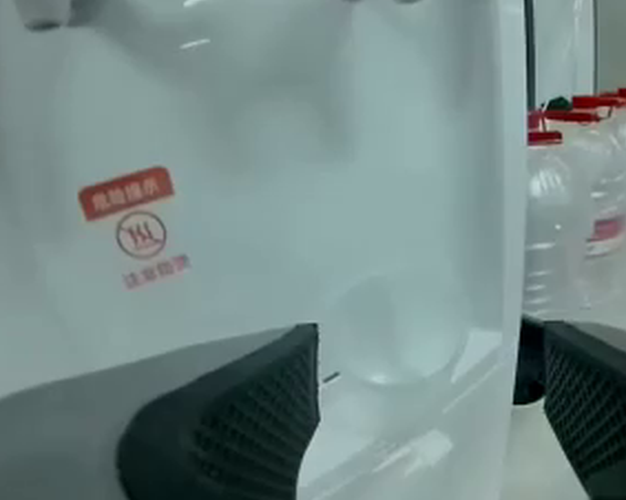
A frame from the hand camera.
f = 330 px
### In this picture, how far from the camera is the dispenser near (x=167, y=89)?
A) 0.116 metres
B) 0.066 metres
A

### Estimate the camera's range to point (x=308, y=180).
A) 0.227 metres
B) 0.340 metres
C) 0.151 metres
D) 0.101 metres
C

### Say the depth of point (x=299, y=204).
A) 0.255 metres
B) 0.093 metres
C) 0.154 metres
C

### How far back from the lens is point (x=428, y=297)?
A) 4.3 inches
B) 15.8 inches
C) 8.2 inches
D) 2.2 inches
C

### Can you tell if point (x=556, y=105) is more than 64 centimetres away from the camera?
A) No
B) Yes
B

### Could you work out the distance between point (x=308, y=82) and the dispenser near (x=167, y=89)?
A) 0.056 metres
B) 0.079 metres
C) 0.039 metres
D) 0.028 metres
A

